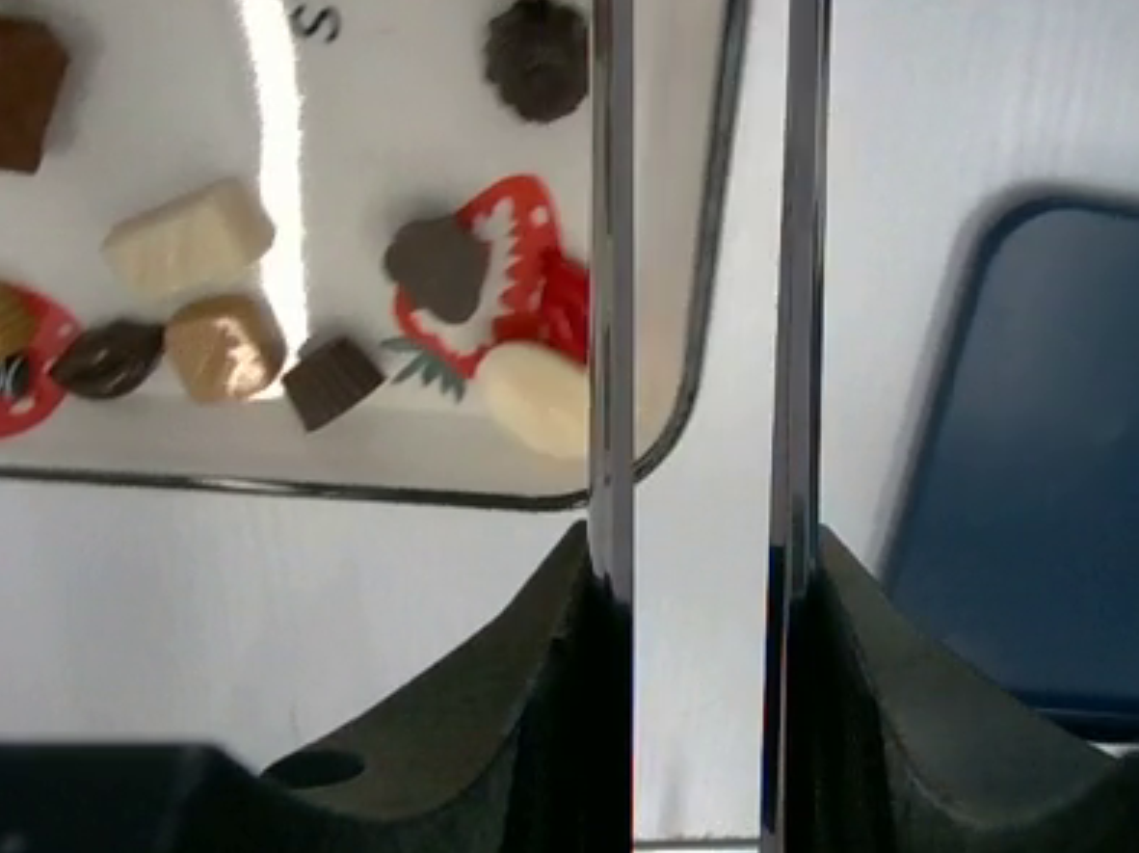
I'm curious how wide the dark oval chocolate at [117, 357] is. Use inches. about 1.0 inches
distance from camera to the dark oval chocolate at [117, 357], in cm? about 29.6 centimeters
